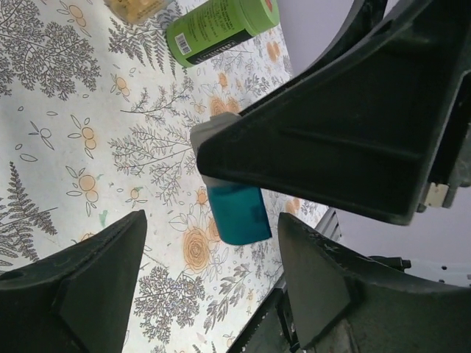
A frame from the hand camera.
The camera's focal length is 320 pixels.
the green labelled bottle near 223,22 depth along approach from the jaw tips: 0.220 m
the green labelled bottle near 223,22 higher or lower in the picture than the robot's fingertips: higher
